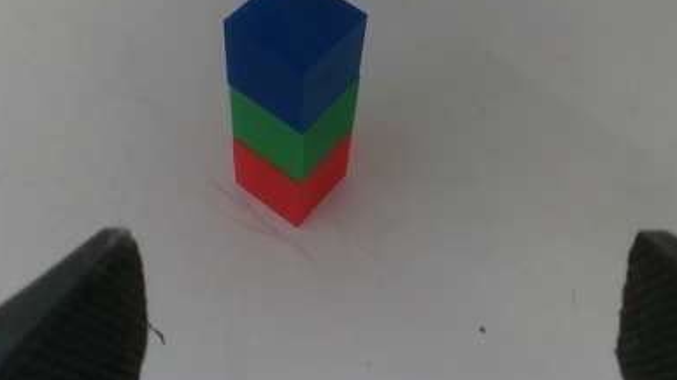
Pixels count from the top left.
What distance along the pointing axis separates the jaws from the blue cube?
approx. 25.1 centimetres
By how much, and which way, is the blue cube off to the side of the gripper?
left by 2.9 centimetres
